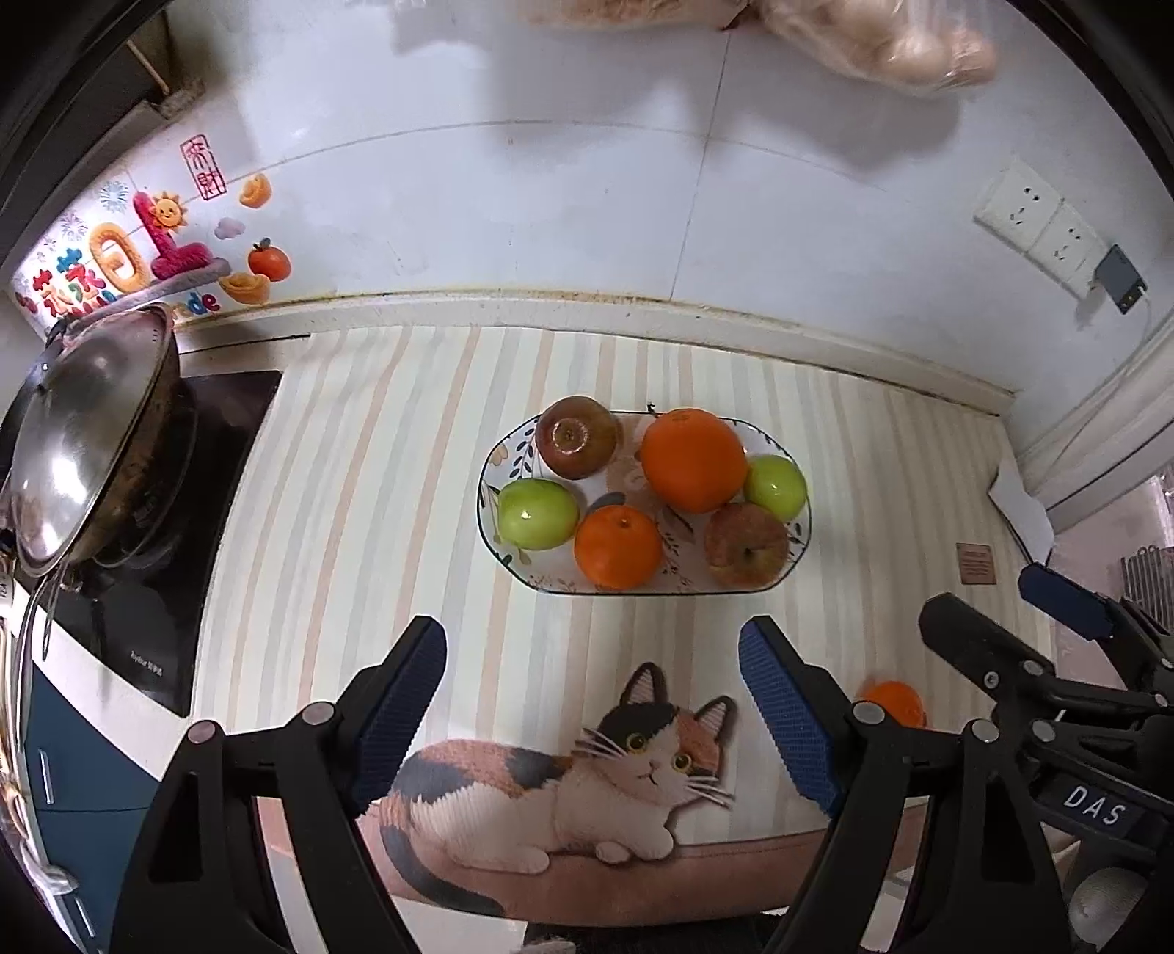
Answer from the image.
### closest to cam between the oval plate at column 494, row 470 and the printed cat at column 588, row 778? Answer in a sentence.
In the comparison between the oval plate at column 494, row 470 and the printed cat at column 588, row 778, the closer to the camera is the printed cat.

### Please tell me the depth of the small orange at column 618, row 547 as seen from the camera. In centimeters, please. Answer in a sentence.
The distance from the camera to the small orange at column 618, row 547 is 30.4 cm.

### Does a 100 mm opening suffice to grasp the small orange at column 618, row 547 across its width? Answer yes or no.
Yes

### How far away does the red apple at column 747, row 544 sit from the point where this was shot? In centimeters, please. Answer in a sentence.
The red apple at column 747, row 544 appears at a camera distance of 29.6 cm.

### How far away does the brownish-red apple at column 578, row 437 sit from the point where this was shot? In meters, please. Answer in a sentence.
From the lens, the brownish-red apple at column 578, row 437 is about 0.329 m away.

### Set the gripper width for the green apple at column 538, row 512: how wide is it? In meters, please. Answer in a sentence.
To grasp the green apple at column 538, row 512, the gripper must open about 0.060 m.

